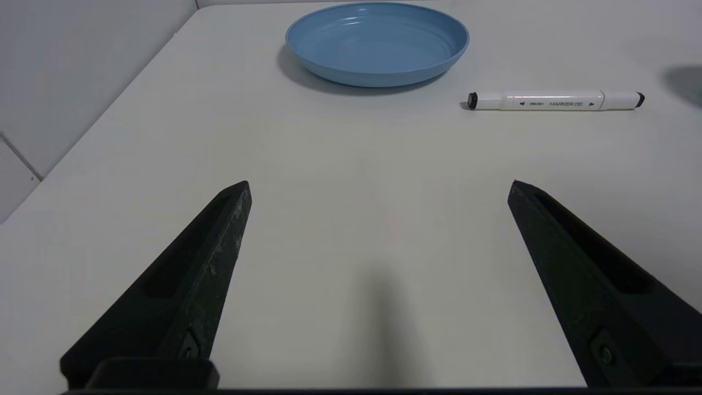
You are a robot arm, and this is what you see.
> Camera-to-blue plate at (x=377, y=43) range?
42.4 centimetres
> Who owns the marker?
I can't tell from the photo who owns it.
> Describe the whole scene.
A pale, mostly empty tabletop fills the view, with a round blue plate near the top and a white marker with dark ends to its right. Two black gripper fingers reach in from the lower left and lower right. A grey-white surface is visible beyond the table's edge on the left.
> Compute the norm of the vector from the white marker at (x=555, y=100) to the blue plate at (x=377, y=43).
21.3 centimetres
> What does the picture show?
A gripper's two black fingers are over a white surface with a blue plate and a white marker on it.
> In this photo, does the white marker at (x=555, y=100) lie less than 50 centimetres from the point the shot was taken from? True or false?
true
